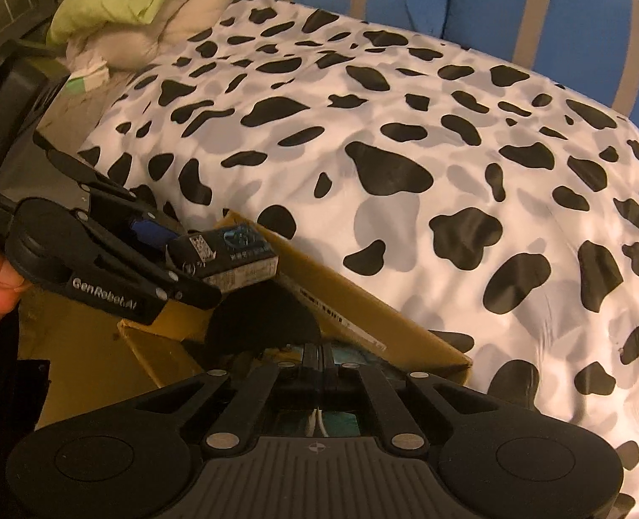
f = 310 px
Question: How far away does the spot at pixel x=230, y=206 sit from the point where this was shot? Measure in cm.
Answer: ~37.0 centimetres

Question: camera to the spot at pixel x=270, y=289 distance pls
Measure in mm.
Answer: ~341 millimetres

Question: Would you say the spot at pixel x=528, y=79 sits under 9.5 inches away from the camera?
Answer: no

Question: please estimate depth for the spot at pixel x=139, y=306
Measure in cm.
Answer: ~12.9 centimetres

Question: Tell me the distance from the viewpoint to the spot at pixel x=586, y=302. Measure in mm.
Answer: ~212 millimetres

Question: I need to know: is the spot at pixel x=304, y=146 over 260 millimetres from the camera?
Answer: yes

